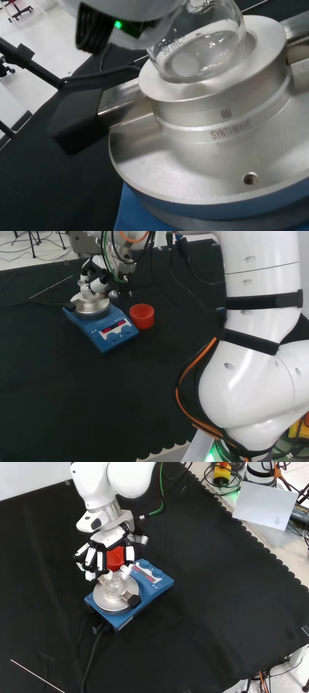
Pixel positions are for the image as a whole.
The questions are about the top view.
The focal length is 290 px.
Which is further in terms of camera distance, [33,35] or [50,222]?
[33,35]

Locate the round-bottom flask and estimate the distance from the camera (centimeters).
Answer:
(195, 46), 13.2 centimeters

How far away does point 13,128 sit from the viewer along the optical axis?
2.189 meters

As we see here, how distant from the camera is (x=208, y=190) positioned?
12.2cm

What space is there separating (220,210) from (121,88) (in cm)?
9.1

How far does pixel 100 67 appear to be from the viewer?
52.8 centimetres

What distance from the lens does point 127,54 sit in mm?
527

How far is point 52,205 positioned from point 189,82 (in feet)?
0.741

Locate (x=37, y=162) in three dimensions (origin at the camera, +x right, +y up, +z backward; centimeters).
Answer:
(-14.7, -5.8, -37.1)

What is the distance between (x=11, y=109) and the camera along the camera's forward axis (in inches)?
88.87

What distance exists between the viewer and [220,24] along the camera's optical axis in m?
0.128

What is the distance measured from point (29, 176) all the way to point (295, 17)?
325 millimetres

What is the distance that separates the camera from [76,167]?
32.9 cm

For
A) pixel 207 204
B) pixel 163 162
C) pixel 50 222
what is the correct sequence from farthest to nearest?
1. pixel 50 222
2. pixel 163 162
3. pixel 207 204

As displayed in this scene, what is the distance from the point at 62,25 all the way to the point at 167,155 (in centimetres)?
446.6

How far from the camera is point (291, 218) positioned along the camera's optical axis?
12.4cm

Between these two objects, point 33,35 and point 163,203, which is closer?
point 163,203

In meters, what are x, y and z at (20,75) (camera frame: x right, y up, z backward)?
(-1.460, 0.446, -3.214)
